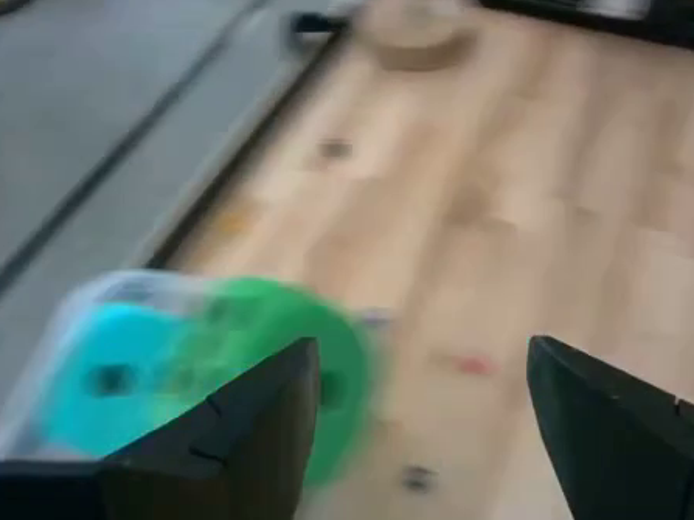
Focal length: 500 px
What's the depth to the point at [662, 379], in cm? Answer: Approx. 38.9 centimetres
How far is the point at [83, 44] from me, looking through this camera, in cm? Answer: Approx. 232.8 centimetres
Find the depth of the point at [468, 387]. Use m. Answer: Approx. 0.409 metres
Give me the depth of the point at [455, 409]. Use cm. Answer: Approx. 40.1 centimetres
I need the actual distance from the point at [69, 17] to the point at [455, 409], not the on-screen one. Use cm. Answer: Approx. 278.1 centimetres
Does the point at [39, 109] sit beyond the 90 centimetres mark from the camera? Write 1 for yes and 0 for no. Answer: 1
